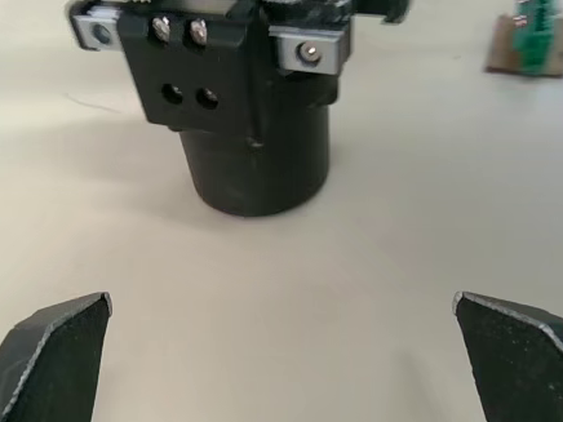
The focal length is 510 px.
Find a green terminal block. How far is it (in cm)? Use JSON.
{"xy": [535, 14], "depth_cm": 18.7}
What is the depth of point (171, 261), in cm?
15.7
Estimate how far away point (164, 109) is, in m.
0.129
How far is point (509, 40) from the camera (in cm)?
19.5
